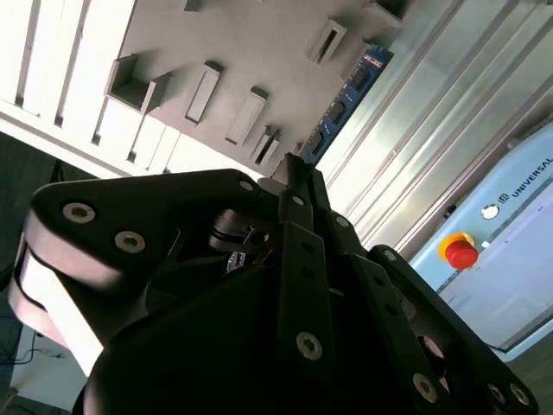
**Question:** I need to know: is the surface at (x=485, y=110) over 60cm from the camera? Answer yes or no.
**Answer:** no

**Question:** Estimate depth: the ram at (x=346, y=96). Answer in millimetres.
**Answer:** 156

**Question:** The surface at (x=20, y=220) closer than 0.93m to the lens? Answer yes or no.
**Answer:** no

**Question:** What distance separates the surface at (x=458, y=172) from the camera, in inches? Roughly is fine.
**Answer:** 14

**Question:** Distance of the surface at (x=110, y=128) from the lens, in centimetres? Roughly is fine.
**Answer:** 35

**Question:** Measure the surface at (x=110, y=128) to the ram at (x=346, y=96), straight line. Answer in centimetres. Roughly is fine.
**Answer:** 29

